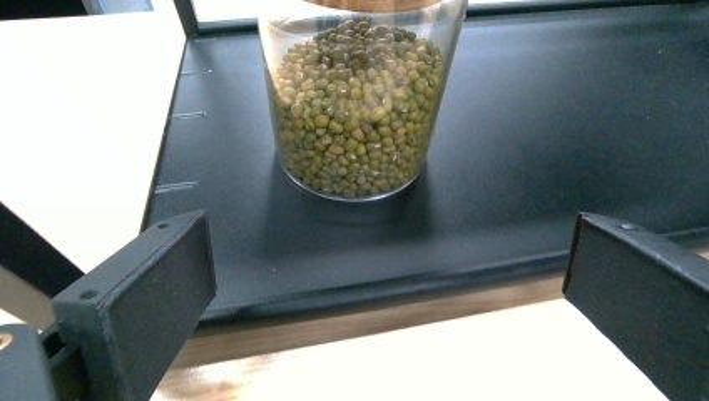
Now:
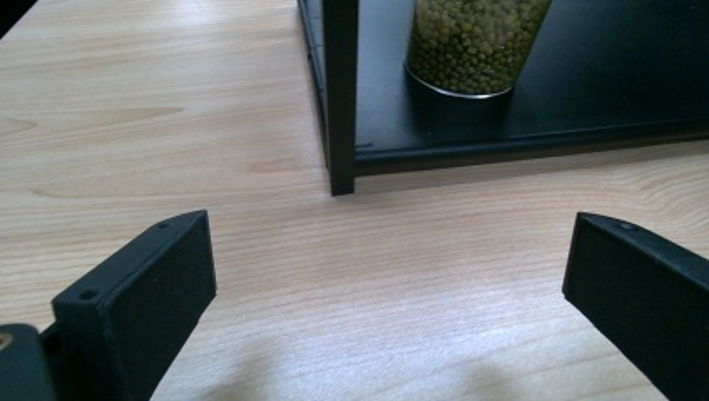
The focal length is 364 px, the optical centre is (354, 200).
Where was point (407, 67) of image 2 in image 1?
[277, 157]
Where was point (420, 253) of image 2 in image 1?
out of view
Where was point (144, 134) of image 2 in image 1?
out of view
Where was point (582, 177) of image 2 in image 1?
[491, 328]
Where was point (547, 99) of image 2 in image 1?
[456, 199]
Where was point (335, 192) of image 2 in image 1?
hidden
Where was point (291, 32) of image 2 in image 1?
[168, 91]
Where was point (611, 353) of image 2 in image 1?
out of view
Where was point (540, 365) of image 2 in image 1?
out of view
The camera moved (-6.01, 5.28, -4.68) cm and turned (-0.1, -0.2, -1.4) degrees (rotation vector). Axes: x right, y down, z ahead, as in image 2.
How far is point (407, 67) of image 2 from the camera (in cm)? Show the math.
In image 1: (277, 157)
Lens distortion: small
Without the rotation = (277, 157) rotated by (0.1, 0.2, 1.4) degrees = (279, 155)
Disparity in x = 279 - 407 = -128 px
Pixels from centre = 279 - 354 = -75 px
Depth = (focal length * move right - pixels from centre * move ahead) / disparity = (364 * (-6.01) - (-75) * (-4.68)) / (-128) = (-2187.64 - 351) / (-128) = -2538.64 / (-128) = 19.8 cm
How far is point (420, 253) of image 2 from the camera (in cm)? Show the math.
In image 1: out of view, so can't triangulate
Depth by eye ≈ 13.7 cm
